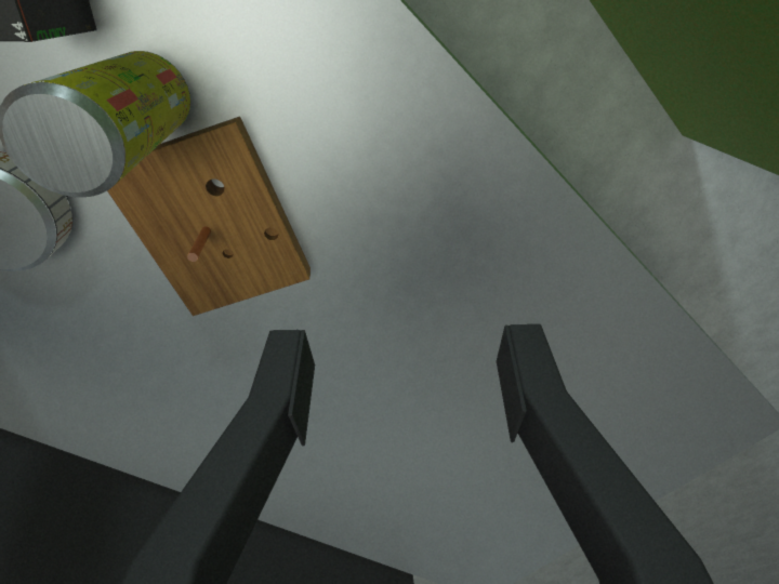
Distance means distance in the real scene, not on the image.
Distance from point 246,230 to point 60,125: 16.5 centimetres
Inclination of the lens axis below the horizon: 56 degrees
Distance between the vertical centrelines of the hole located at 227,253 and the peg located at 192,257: 2.5 centimetres
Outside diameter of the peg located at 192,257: 0.7 centimetres
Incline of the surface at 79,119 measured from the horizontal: 0 degrees
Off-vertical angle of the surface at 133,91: 0 degrees
